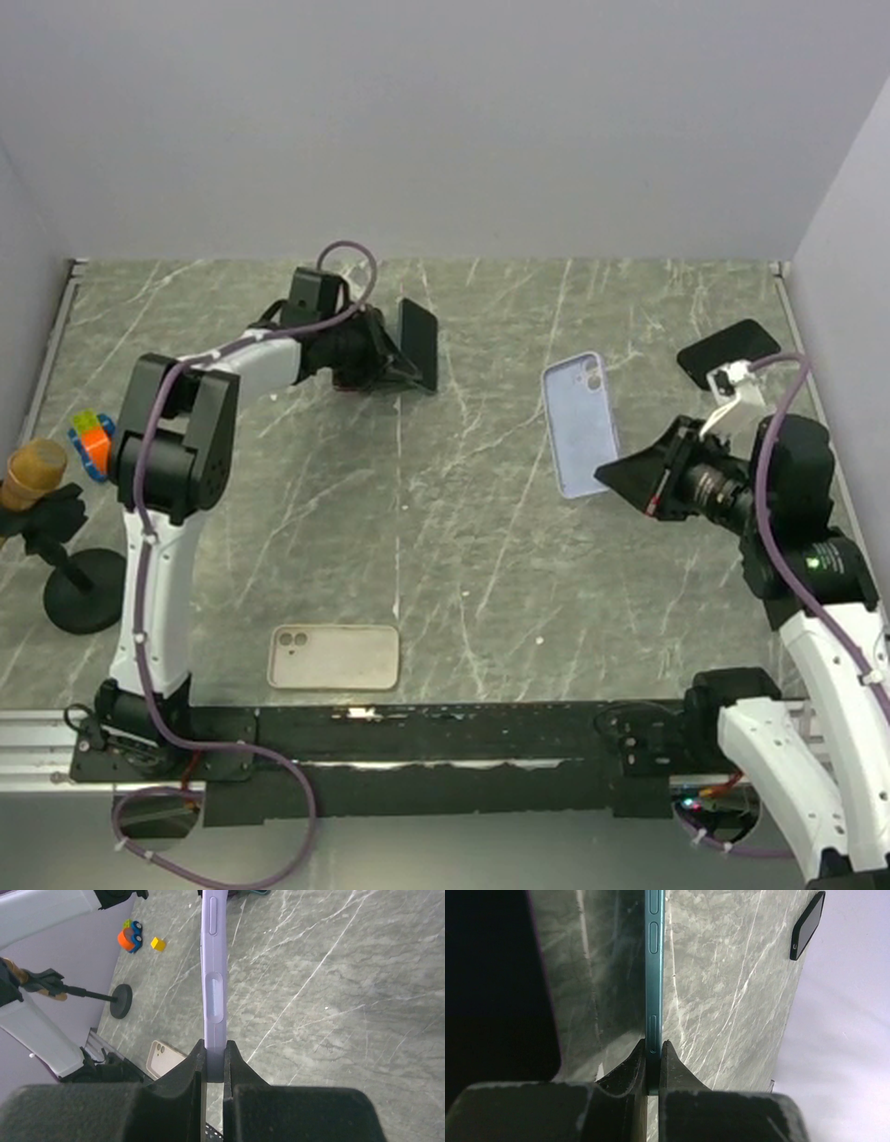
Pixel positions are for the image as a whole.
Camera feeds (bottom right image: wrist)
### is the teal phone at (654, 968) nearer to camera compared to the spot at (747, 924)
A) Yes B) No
A) Yes

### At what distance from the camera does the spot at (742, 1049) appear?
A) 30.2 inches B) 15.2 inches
B) 15.2 inches

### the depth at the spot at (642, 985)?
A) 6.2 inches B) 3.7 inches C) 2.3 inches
A) 6.2 inches

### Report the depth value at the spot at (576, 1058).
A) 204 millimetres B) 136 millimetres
B) 136 millimetres

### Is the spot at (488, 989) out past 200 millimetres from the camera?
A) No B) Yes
A) No

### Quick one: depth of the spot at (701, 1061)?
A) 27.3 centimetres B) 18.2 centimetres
A) 27.3 centimetres

